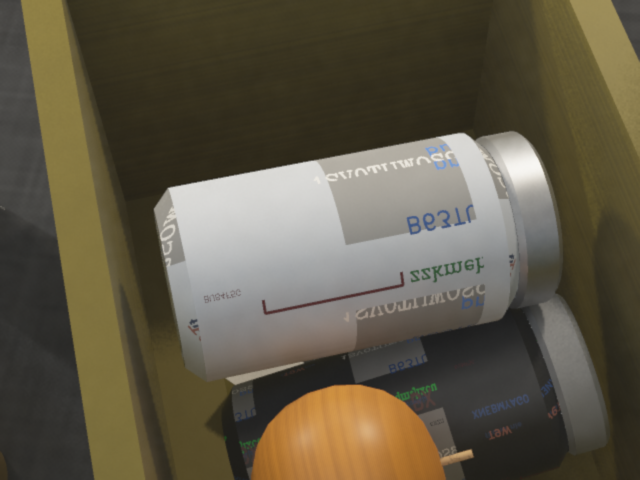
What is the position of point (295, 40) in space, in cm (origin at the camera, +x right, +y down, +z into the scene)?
(-1.0, -8.3, 51.7)

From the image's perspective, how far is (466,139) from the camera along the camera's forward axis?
1.360 feet

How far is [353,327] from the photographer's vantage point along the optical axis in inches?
15.69

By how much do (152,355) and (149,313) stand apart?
3.1cm

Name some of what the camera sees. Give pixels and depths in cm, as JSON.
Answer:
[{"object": "jar", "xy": [357, 251], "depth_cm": 38.9}]

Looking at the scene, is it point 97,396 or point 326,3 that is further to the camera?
point 326,3

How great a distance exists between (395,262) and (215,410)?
17.4cm

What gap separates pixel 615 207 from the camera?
430mm

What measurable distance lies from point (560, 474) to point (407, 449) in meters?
0.17

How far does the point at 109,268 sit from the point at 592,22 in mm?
184

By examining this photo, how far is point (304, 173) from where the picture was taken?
1.326ft

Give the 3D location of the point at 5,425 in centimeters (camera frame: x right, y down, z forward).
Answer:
(-13.6, 8.0, 53.8)

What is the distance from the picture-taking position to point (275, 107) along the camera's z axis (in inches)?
21.80

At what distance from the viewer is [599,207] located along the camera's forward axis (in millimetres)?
447

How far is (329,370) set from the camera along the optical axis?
17.19 inches

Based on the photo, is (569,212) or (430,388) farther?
(569,212)

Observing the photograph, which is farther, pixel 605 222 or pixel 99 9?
pixel 99 9

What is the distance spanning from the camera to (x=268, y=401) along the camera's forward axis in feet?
1.42
